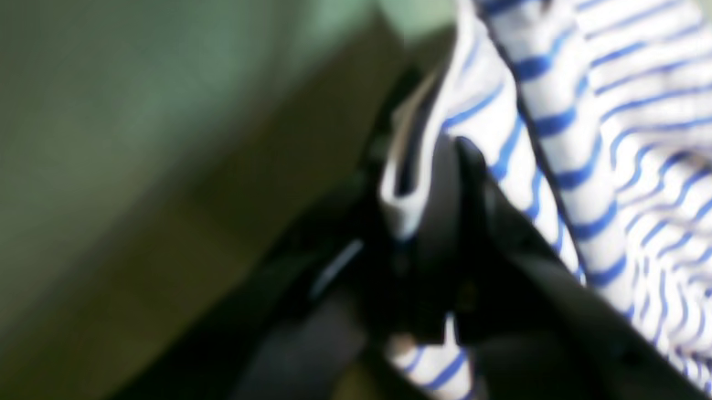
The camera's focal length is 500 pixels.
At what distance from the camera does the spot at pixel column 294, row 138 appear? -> Approximately 18.9 cm.
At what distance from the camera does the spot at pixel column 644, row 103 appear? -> Approximately 22.1 cm.
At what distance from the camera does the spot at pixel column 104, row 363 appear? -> Approximately 16.5 cm.
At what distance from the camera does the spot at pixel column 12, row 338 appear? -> Approximately 15.6 cm.
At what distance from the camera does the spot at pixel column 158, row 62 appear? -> Approximately 17.0 cm.
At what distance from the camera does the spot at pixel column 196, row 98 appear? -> Approximately 17.5 cm.
